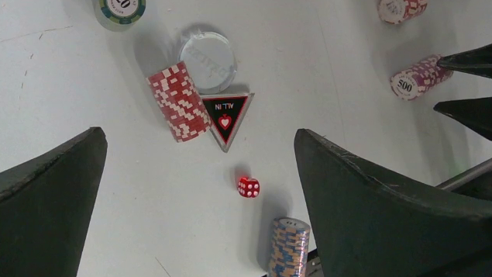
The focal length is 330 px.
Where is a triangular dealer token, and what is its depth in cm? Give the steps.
Position in the image: (225, 106)
Edges: (227, 94), (230, 145)
Span in the image = sqrt((230 - 227)^2 + (145 - 94)^2) = 51 px
Real span: about 5.4 cm
Distance from the camera = focal length * real span / span in the image = 330 * 5.4 / 51 = 34.9 cm
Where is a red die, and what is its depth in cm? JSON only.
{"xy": [249, 184], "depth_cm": 35.2}
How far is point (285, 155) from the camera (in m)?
0.384
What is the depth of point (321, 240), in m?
0.115
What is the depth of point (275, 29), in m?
0.377
